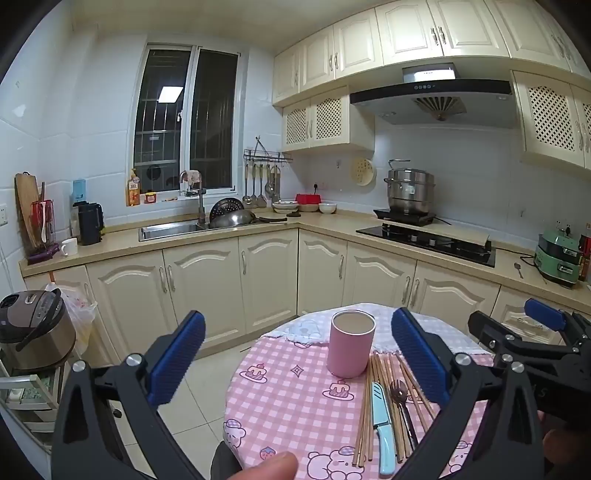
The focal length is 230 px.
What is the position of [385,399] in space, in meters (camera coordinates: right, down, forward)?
(0.150, 0.261, 0.304)

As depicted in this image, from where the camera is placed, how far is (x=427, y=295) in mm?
883

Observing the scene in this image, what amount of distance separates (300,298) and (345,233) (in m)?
0.663

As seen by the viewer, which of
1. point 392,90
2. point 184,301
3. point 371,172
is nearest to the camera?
point 392,90

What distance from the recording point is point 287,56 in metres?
1.461

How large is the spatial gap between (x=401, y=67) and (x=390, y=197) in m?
0.792

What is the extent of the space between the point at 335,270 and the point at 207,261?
28.61 inches

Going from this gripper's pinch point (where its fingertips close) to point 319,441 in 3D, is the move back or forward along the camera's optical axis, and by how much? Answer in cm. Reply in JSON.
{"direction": "forward", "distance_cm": 11.1}

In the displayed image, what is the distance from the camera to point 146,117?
3.951 ft

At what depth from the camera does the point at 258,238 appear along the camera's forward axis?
4.378 ft

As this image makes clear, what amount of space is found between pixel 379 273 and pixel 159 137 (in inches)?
68.82

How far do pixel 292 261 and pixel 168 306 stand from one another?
2.790 ft

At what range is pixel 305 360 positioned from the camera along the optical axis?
0.428m

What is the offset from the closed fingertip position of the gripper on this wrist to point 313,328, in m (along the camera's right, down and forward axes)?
(0.038, 0.165, 0.401)

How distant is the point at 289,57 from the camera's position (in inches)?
56.97

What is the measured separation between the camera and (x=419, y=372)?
0.076 meters

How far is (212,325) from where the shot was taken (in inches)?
49.11

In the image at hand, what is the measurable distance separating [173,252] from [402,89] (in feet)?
4.579

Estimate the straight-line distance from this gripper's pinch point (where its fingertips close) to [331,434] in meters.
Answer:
0.281

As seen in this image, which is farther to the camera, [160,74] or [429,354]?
[160,74]

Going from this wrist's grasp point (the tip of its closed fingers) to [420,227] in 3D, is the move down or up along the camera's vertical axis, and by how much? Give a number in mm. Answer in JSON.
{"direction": "up", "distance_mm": 130}

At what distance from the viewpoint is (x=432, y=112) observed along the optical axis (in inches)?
37.48

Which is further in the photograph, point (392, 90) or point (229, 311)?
point (229, 311)

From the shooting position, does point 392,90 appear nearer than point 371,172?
Yes

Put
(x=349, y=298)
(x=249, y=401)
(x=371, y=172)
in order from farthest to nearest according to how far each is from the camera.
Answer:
(x=371, y=172) > (x=349, y=298) > (x=249, y=401)

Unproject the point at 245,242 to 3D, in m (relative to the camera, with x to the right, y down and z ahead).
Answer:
(-0.302, -0.028, 1.279)

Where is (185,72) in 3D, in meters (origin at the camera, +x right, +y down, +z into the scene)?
(-0.904, -1.410, 1.264)
